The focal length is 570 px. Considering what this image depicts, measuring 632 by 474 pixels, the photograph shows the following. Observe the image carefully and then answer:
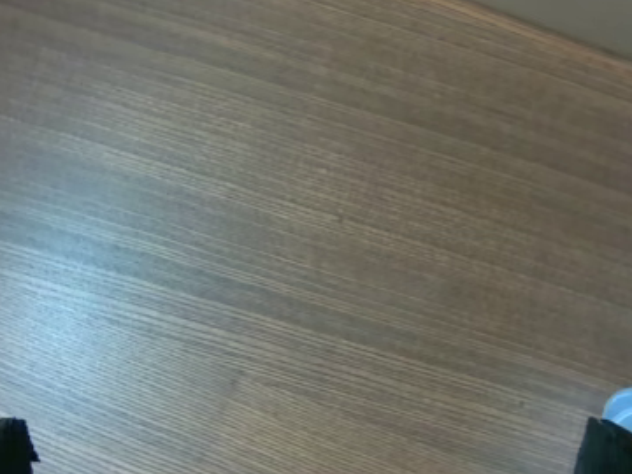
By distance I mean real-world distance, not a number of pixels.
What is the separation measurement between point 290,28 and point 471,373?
244 mm

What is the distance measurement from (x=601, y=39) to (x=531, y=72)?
51 mm

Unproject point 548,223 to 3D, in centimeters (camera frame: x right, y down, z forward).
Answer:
(14.2, -0.8, 34.9)

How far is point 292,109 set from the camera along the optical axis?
1.179 feet

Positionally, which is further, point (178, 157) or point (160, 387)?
point (178, 157)

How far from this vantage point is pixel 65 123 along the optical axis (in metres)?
0.345

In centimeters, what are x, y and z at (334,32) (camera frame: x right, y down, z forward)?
(1.2, -13.5, 38.0)

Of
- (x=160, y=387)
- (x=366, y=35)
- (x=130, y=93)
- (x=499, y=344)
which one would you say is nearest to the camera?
(x=160, y=387)

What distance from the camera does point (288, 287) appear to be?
32.4cm

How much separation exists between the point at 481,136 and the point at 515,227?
0.063m

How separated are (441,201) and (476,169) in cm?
3.2

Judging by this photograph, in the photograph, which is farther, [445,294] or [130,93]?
[130,93]

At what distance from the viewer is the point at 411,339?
0.321 meters

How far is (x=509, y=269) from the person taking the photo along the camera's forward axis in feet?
1.111

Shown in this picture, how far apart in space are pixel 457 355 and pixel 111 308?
195 millimetres

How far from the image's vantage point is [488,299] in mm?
332

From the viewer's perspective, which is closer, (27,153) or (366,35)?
(27,153)

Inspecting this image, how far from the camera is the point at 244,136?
1.152 ft

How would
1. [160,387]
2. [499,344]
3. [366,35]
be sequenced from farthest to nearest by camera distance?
[366,35]
[499,344]
[160,387]

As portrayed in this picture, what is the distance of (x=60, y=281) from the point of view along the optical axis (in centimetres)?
31.5

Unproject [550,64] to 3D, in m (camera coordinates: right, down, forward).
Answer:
(0.157, -0.116, 0.385)

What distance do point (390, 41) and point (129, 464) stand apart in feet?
0.987

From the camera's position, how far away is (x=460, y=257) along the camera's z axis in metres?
0.338
